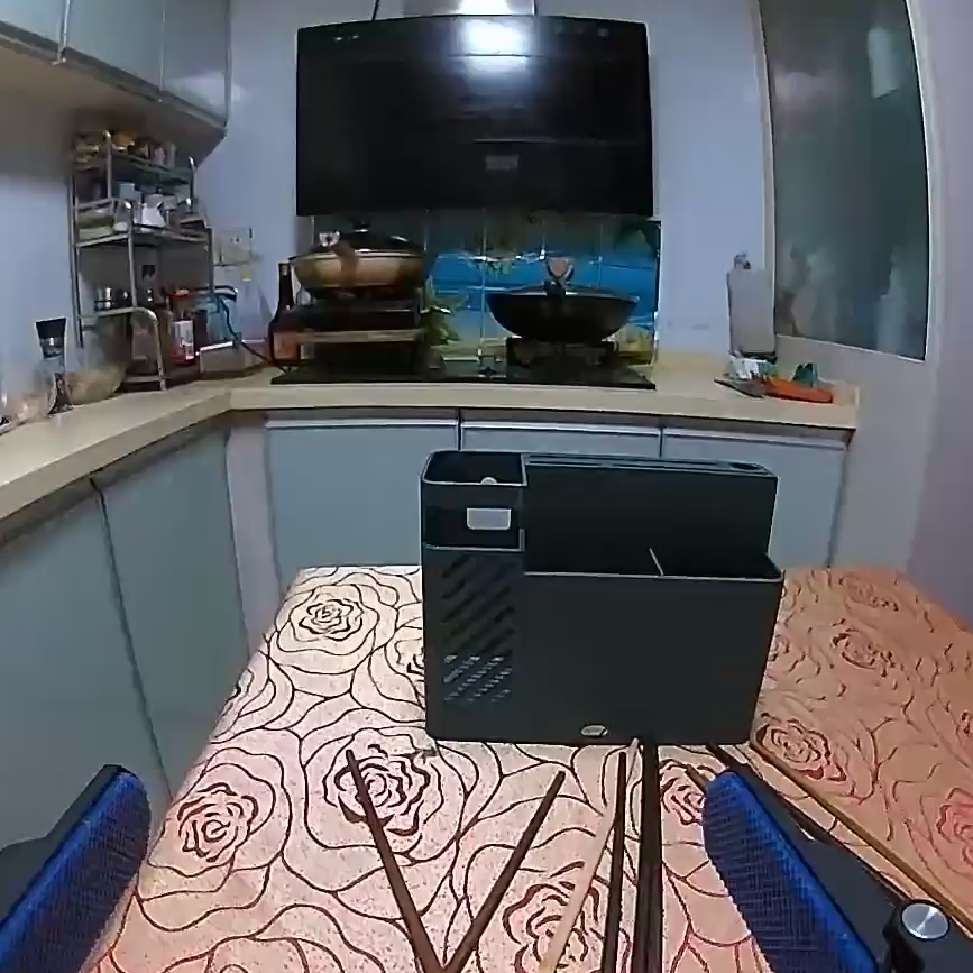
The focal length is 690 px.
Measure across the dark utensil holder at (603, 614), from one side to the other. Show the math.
Real size: about 17.4 cm
Edges: (597, 743), (604, 456)
Apparent size = sqrt((604 - 597)^2 + (743 - 456)^2) = 287 px
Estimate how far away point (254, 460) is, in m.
1.297
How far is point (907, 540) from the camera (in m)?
0.929
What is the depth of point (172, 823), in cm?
34.8
